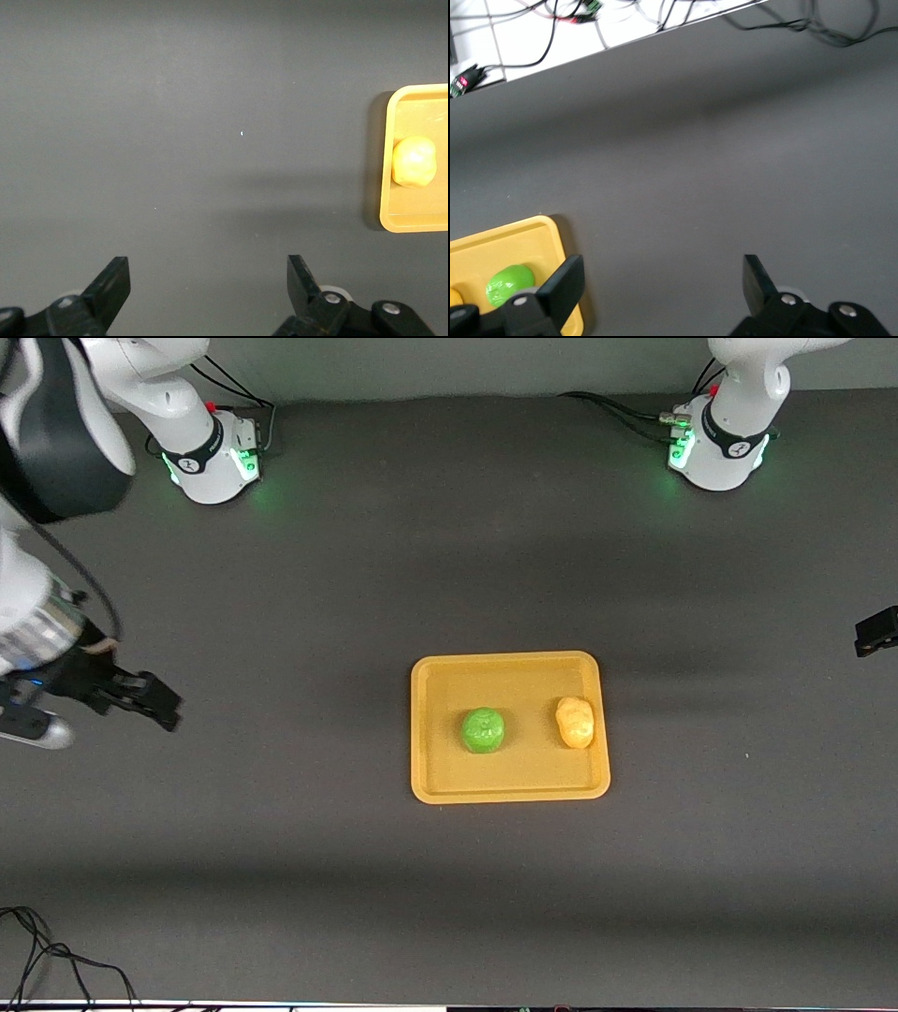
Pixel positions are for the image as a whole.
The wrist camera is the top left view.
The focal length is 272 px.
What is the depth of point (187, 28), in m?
0.453
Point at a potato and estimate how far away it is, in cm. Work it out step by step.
Position in the image: (415, 162)
Edges: (414, 136), (414, 186)
Span in the image = 186 − 136 = 50 px
True span ≈ 8.6 cm
Depth = focal length × true span / span in the image = 272 × 8.6 / 50 = 46.8 cm
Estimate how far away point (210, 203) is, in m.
0.518
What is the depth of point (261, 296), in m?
0.560
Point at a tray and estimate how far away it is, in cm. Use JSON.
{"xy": [386, 210], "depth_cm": 49.2}
